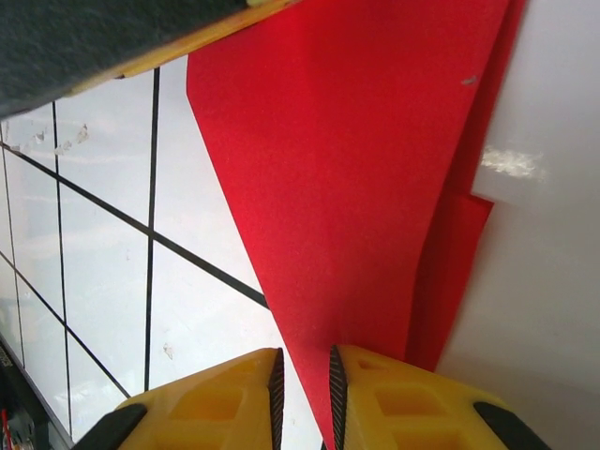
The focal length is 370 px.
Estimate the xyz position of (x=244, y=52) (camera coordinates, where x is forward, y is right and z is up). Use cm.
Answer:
(10.5, -1.6, 5.0)

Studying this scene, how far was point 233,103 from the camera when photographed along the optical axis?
0.11 meters

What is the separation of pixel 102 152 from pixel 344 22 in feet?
0.44

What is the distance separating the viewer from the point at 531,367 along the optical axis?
0.239 feet

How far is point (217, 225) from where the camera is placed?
0.416 feet

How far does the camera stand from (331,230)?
9.6 centimetres

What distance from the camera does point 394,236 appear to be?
0.09 m

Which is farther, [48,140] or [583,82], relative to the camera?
[48,140]

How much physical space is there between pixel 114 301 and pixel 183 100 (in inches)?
4.52

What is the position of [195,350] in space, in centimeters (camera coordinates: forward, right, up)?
(14.8, -4.2, -4.9)

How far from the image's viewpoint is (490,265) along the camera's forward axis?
75 mm

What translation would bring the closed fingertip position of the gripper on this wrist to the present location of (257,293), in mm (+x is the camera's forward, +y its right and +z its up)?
(27, -16, 13)

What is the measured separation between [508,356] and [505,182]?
36 millimetres

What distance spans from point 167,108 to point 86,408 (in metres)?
0.21

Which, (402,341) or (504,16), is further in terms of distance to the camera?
(402,341)

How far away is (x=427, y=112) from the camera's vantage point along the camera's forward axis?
7.7 cm

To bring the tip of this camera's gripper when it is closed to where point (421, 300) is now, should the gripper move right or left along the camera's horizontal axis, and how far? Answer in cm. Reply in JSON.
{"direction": "right", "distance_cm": 2.6}

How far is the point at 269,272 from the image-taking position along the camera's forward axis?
11.3 centimetres

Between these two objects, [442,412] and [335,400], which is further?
[335,400]

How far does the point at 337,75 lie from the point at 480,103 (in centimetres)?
3.3

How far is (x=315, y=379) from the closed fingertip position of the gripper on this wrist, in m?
0.02

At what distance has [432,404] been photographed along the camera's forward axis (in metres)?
0.07

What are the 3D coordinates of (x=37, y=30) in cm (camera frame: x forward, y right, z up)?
(4.1, -2.9, 2.2)

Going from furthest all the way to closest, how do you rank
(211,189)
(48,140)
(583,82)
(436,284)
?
(48,140) > (211,189) > (436,284) > (583,82)

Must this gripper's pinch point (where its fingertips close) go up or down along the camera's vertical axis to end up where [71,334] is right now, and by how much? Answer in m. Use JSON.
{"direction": "down", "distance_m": 0.034}

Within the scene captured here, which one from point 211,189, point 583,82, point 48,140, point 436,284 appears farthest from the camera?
point 48,140

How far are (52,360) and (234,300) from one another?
9.01 inches
